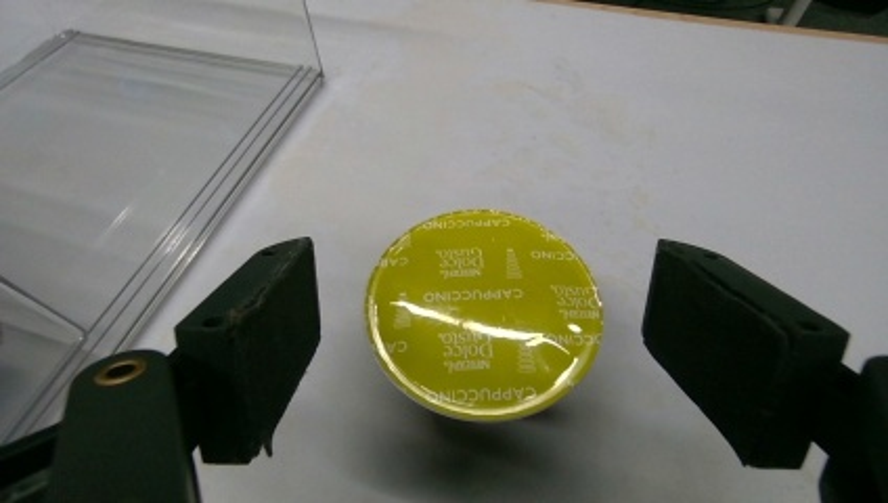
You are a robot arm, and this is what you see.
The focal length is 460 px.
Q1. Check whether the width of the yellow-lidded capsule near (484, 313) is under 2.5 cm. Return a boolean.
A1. false

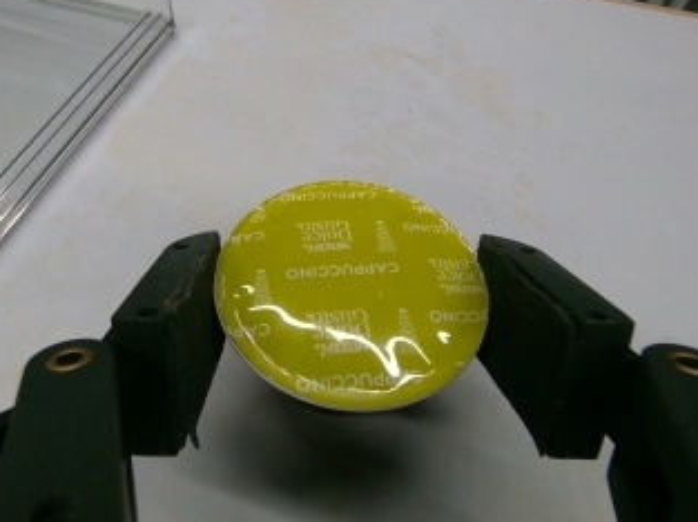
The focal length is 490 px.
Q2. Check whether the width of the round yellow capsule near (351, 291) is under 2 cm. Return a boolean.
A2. false

